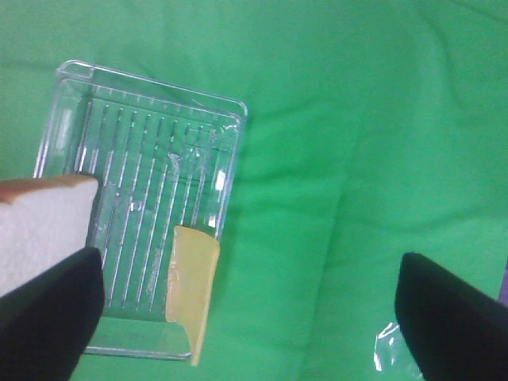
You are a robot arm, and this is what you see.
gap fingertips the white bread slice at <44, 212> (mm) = 173
